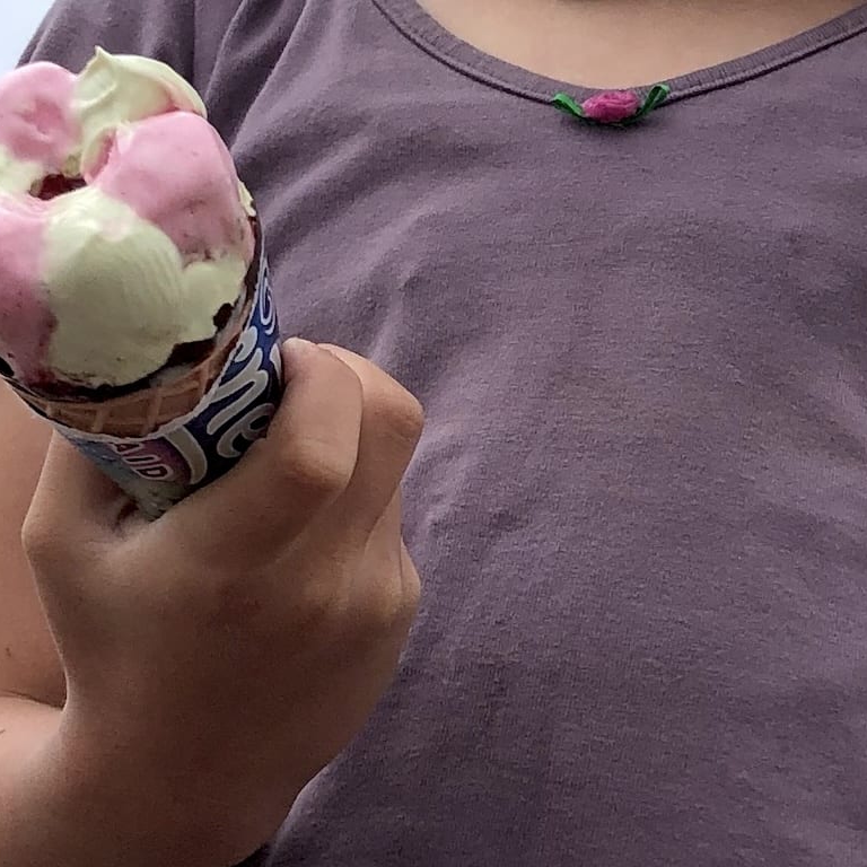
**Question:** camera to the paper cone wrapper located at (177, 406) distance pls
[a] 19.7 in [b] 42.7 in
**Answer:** a

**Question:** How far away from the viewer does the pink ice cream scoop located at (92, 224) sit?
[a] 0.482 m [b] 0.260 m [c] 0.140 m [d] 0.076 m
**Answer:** a

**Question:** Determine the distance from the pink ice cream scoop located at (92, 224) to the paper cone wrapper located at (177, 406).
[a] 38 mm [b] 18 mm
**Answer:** a

